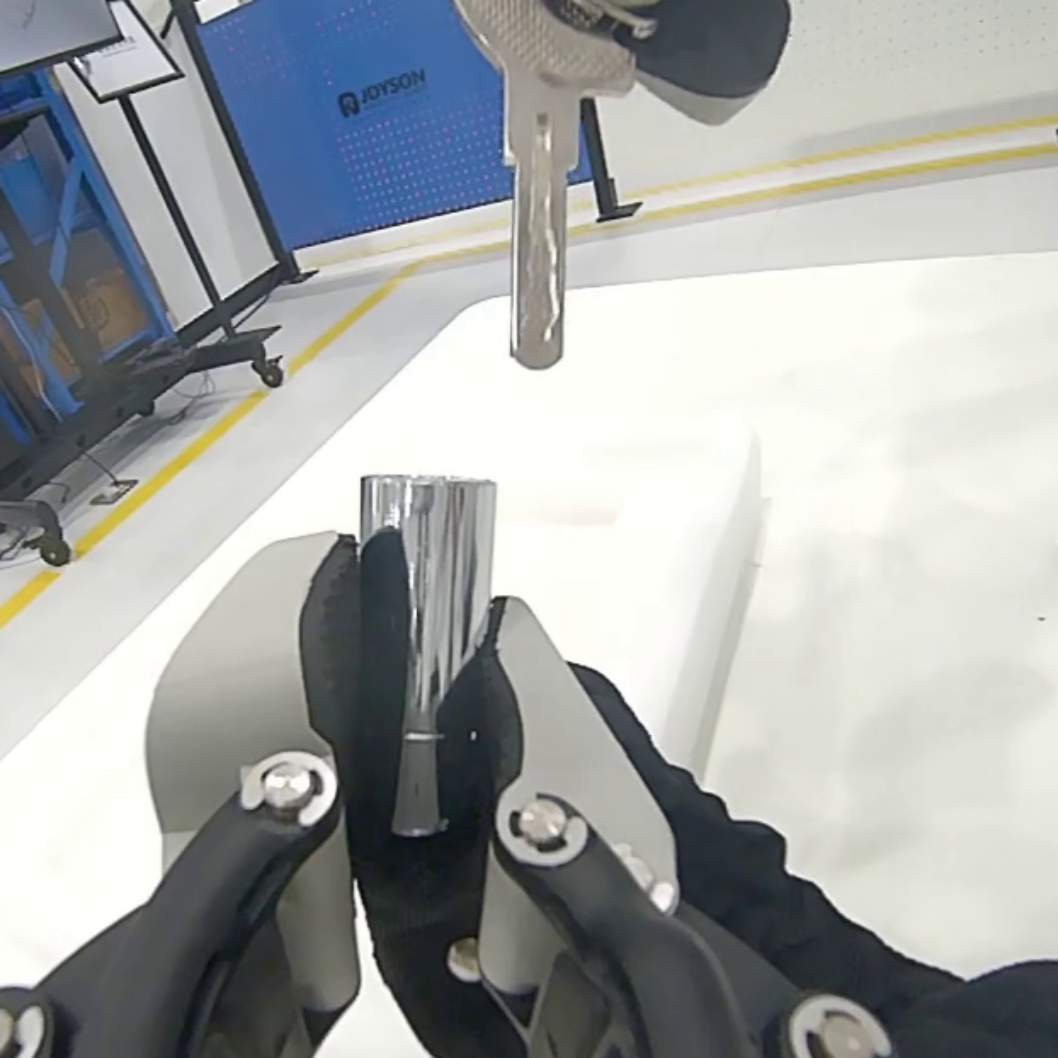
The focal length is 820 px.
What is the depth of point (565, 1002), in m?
0.08
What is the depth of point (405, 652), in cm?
11.4
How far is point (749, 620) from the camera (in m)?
0.33
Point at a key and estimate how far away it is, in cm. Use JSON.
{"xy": [538, 218], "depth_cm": 11.0}
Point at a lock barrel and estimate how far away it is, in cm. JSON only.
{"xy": [431, 526], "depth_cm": 11.4}
